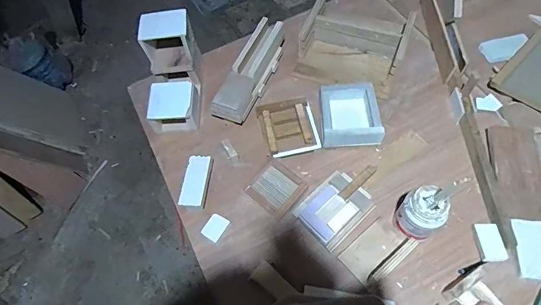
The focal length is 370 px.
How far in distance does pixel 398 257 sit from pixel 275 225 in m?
0.248

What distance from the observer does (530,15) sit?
1021 millimetres

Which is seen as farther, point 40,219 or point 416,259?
point 40,219

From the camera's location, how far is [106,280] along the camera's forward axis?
142.4 centimetres

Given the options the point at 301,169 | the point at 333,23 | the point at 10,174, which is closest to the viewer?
the point at 301,169

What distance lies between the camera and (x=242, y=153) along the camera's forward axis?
0.854 meters

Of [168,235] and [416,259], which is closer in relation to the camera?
[416,259]

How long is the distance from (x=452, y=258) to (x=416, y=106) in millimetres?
367

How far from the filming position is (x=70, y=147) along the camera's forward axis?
1532mm

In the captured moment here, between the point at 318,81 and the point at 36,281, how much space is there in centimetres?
128.8

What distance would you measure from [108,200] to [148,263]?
1.113 feet

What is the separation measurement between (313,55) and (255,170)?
38.0 centimetres

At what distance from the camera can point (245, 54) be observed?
90.9cm

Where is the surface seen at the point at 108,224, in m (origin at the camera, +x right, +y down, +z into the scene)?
(-0.669, 0.296, 1.505)

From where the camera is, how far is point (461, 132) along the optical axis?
0.847 meters

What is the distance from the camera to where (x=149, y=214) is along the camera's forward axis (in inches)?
60.97

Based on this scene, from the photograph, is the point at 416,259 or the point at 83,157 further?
the point at 83,157

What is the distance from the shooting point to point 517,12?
40.58 inches

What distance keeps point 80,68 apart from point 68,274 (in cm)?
99.1

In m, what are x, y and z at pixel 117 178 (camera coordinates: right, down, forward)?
(-0.674, 0.112, 1.606)

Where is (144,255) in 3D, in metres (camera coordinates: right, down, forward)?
(-0.497, 0.409, 1.444)

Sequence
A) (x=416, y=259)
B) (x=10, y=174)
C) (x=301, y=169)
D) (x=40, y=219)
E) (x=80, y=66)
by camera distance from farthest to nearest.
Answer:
(x=80, y=66) > (x=40, y=219) > (x=10, y=174) > (x=301, y=169) > (x=416, y=259)

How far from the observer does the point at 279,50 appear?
3.154 feet
